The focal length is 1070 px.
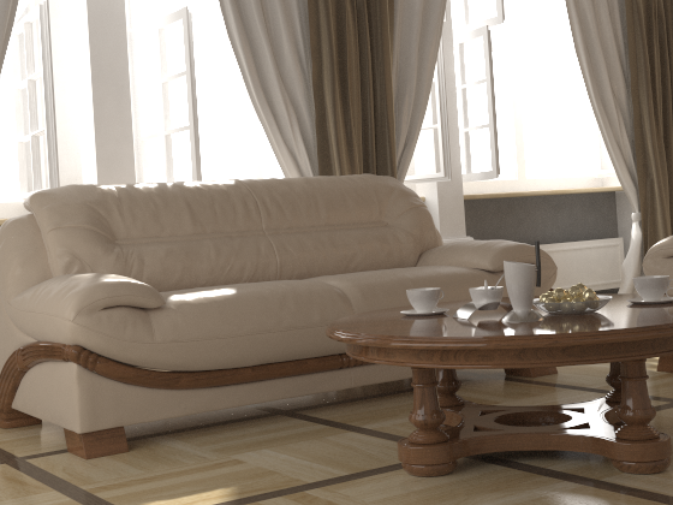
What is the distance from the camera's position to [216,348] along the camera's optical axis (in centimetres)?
355

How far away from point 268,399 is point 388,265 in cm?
111

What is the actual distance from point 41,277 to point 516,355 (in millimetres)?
1988

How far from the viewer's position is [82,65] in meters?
5.23

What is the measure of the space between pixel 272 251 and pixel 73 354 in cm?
117

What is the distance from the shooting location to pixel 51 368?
352cm

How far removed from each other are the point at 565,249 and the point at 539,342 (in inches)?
191

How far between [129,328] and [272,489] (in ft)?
2.74

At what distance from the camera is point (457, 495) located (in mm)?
2648

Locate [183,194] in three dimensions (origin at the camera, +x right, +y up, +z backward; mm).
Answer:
(-616, 235, -4269)

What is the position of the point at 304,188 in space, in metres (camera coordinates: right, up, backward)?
(-0.14, 0.28, -4.59)

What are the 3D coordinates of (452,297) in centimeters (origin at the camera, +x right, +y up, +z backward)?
(45, -17, -412)

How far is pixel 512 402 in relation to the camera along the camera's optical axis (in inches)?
152

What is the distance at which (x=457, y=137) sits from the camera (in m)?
6.43

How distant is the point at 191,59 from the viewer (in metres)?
5.22

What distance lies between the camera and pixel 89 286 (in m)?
3.38

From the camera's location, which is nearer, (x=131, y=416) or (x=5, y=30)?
(x=131, y=416)

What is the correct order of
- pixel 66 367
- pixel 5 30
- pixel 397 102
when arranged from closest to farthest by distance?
pixel 66 367
pixel 5 30
pixel 397 102

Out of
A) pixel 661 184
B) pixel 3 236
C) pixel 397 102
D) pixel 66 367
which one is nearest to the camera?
pixel 66 367

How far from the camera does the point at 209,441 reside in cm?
349

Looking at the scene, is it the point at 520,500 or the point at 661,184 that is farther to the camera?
the point at 661,184

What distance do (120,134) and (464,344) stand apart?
10.1 feet

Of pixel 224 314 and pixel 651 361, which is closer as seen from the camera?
pixel 224 314
